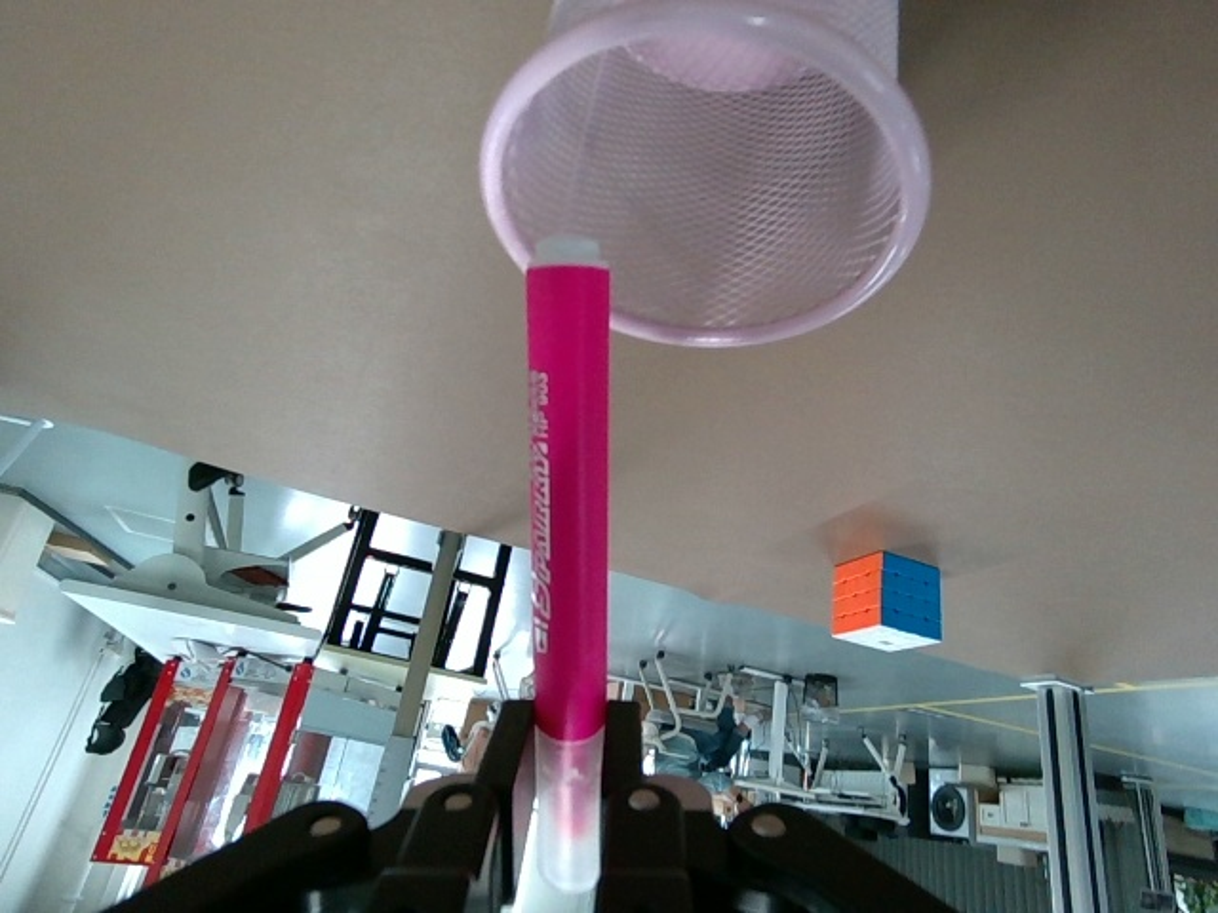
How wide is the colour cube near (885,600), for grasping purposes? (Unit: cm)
8 cm or so.
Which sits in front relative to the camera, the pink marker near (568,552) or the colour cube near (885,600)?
The pink marker is closer to the camera.
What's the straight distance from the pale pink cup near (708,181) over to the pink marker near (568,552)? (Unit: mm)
approx 118 mm
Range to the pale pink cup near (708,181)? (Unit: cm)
20 cm from the camera.
